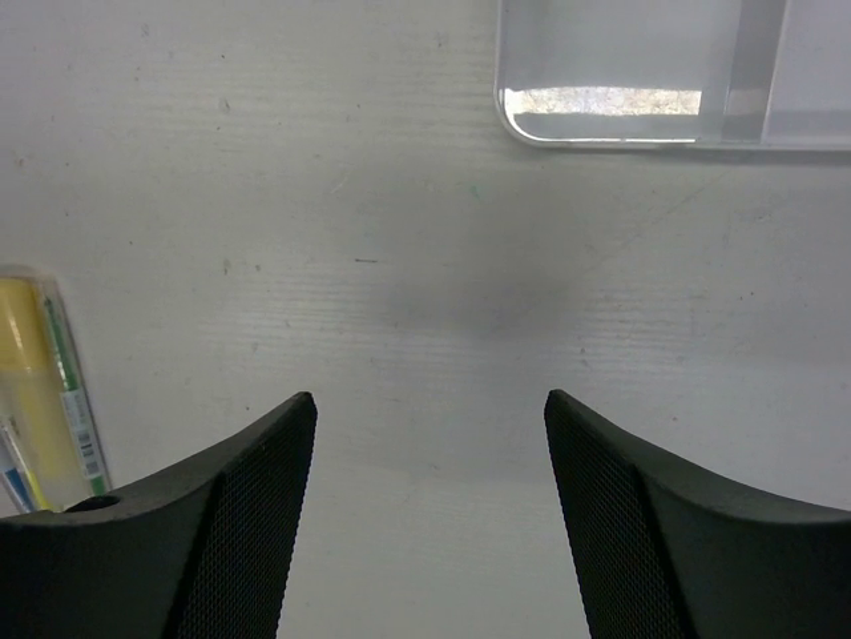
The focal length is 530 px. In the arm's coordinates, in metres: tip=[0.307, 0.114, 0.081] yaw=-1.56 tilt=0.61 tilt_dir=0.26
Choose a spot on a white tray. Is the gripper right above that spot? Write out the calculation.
White tray: pixel (625, 120)
Going straight down, the gripper lands at: (462, 323)
Gap right in the image ≈ 0.057 m
Gap up in the image ≈ 0.078 m
Image right, in the arm's axes = (cos(yaw), sin(yaw)) = (cos(-1.56), sin(-1.56)) = (0.011, -1.000)
Image up, in the arm's axes = (-sin(yaw), cos(yaw)) = (1.000, 0.011)
Move = gap right × image right + gap up × image up = 0.057 × (0.011, -1.000) + 0.078 × (1.000, 0.011) = (0.079, -0.056) m
New position = tip + move = (0.307, 0.114) + (0.079, -0.056) = (0.386, 0.058) m
Distance to move = √(0.079² + (-0.056)²) = 0.097 m
Lined up (within 0.02 m)? 0.097 ≥ 0.02, so no
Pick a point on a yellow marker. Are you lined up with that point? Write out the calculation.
Yellow marker: pixel (33, 386)
Going straight down, the gripper lands at: (462, 323)
Gap right in the image ≈ -0.201 m
Gap up in the image ≈ -0.036 m
Image right, in the arm's axes = (cos(yaw), sin(yaw)) = (cos(-1.56), sin(-1.56)) = (0.011, -1.000)
Image up, in the arm's axes = (-sin(yaw), cos(yaw)) = (1.000, 0.011)
Move = gap right × image right + gap up × image up = -0.201 × (0.011, -1.000) + (-0.036) × (1.000, 0.011) = (-0.038, 0.201) m
New position = tip + move = (0.307, 0.114) + (-0.038, 0.201) = (0.269, 0.315) m
Distance to move = √((-0.038)² + 0.201²) = 0.205 m
Lined up (within 0.02 m)? 0.205 ≥ 0.02, so no
